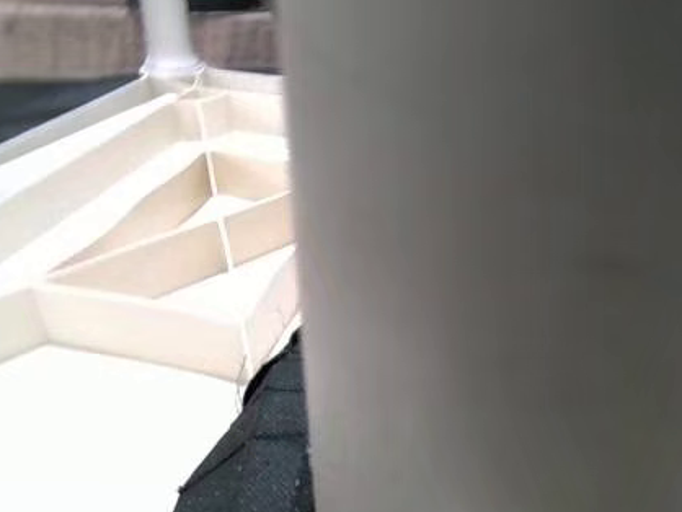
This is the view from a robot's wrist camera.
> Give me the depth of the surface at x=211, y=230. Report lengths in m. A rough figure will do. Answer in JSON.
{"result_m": 0.27}
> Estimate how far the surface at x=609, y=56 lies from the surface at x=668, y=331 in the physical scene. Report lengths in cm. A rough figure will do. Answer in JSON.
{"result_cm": 2}
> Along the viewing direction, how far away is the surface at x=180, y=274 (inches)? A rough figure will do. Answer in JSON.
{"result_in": 10}
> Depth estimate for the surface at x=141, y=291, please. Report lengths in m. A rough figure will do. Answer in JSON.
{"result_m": 0.25}
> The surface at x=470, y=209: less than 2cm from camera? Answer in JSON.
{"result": false}
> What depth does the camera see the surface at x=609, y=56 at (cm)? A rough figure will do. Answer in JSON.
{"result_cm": 4}
